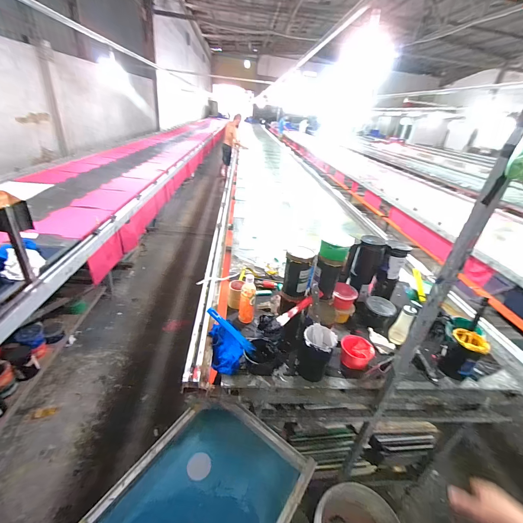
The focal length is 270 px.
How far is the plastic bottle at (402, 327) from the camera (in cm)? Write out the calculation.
Endpoints: (410, 305), (392, 343)
Real span ≈ 17.0 cm
Span in the image = √((410 − 392)² + (343 − 305)²) = 42 px
Distance = focal length × real span / span in the image = 270 × 17.0 / 42 = 109.3 cm
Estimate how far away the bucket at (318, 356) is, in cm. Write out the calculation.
Endpoints: (326, 326), (303, 378)
Real span ≈ 19.3 cm
Span in the image = √((326 − 303)² + (378 − 326)²) = 57 px
Distance = focal length × real span / span in the image = 270 × 19.3 / 57 = 91.4 cm
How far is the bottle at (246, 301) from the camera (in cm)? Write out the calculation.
Endpoints: (249, 273), (245, 324)
Real span ≈ 21.2 cm
Span in the image = √((249 − 245)² + (324 − 273)²) = 51 px
Distance = focal length × real span / span in the image = 270 × 21.2 / 51 = 112.2 cm
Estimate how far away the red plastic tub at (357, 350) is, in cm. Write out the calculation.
Endpoints: (357, 335), (357, 370)
Real span ≈ 13.0 cm
Span in the image = 370 − 335 = 35 px
Distance = focal length × real span / span in the image = 270 × 13.0 / 35 = 100.3 cm
